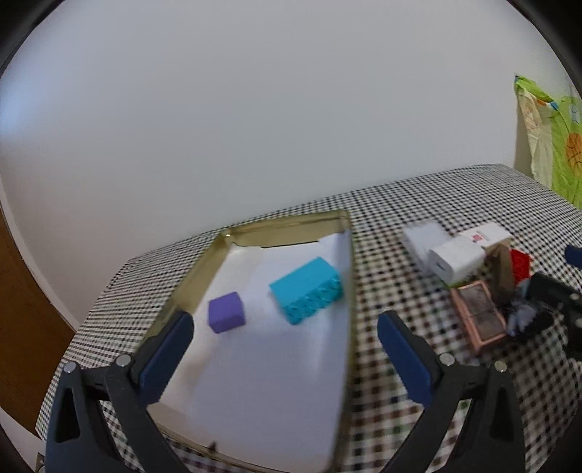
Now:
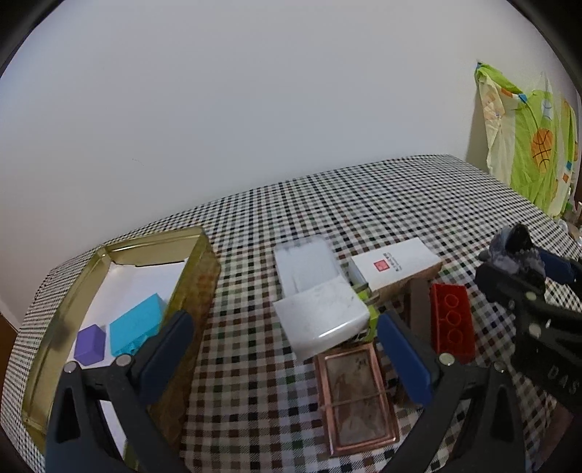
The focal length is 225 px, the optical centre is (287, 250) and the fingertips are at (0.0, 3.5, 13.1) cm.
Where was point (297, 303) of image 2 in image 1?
[445, 247]
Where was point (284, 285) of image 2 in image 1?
[417, 251]
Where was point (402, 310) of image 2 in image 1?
[490, 267]
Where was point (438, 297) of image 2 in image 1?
[512, 258]
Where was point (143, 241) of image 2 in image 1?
[279, 223]
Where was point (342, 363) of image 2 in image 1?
[469, 292]
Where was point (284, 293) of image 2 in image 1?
[417, 257]
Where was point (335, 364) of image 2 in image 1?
[465, 293]
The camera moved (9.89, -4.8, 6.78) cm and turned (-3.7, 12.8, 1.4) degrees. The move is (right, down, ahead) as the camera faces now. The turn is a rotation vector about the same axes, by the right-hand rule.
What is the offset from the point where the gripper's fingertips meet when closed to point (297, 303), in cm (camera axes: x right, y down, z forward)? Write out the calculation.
Same point in image 1: (445, 247)
Lens distortion: too large to triangulate
Depth by eye ≈ 13.2 cm
Right of the camera = (x - centre x) × depth / focal length = (297 - 287) × 13.2 / 225 = 0.6 cm
Down from the camera = (y - centre y) × depth / focal length = (303 - 250) × 13.2 / 225 = 3.1 cm
From the fingertips = (right, down, depth) - fingertips = (0.6, 3.1, 13.2) - (0.0, 3.5, 13.1) = (0.6, -0.4, 0.1) cm
If I closed now, would that point be between the fingertips? yes
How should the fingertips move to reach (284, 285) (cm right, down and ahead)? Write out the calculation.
Same point in image 1: (417, 251)
Lens distortion: too large to triangulate
Depth by eye ≈ 18.5 cm
Right of the camera = (x - centre x) × depth / focal length = (284 - 287) × 18.5 / 225 = -0.2 cm
Down from the camera = (y - centre y) × depth / focal length = (285 - 250) × 18.5 / 225 = 2.9 cm
From the fingertips = (right, down, depth) - fingertips = (-0.2, 2.9, 18.5) - (0.0, 3.5, 13.1) = (-0.2, -0.6, 5.4) cm
If I closed now, would that point be between the fingertips? no
